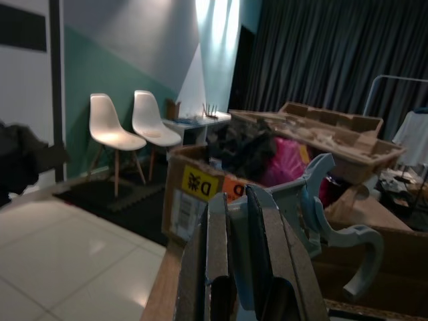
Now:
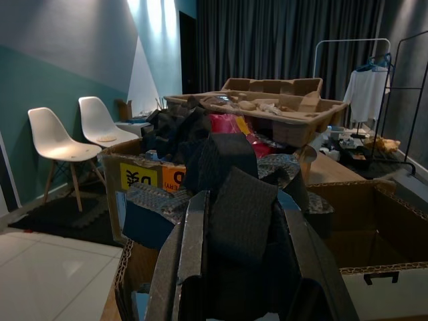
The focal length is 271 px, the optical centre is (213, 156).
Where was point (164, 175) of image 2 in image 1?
[224, 185]
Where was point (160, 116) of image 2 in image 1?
[228, 131]
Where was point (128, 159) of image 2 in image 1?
[194, 164]
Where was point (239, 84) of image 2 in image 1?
[296, 110]
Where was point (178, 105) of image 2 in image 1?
[248, 125]
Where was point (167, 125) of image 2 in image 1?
[234, 140]
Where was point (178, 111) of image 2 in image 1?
[248, 130]
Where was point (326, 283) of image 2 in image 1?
on the gripper
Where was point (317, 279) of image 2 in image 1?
on the gripper
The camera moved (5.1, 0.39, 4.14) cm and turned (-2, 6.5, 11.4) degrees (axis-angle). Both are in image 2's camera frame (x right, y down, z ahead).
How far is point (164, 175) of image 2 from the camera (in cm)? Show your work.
Match in image 1: (224, 185)
Lens distortion: small
Corrected for the turn = (224, 185) rotated by (2, -6.5, -11.4) degrees = (198, 176)
Shift in x = 198 - 164 = 34 px
Pixels from centre = 198 - 213 = -15 px
Depth = (focal length * move right - pixels from centre * move ahead) / shift = (271 * 5.1 - (-15) * 4.14) / 34 = (1382.1 - (-62.1)) / 34 = 1444.2 / 34 = 42.5 cm
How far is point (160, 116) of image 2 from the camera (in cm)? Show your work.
Match in image 1: (228, 131)
Lens distortion: small
Corrected for the turn = (228, 131) rotated by (2, -6.5, -11.4) degrees = (191, 122)
Shift in x = 191 - 160 = 31 px
Pixels from centre = 191 - 213 = -22 px
Depth = (focal length * move right - pixels from centre * move ahead) / shift = (271 * 5.1 - (-22) * 4.14) / 31 = (1382.1 - (-91.08)) / 31 = 1473.18 / 31 = 47.5 cm
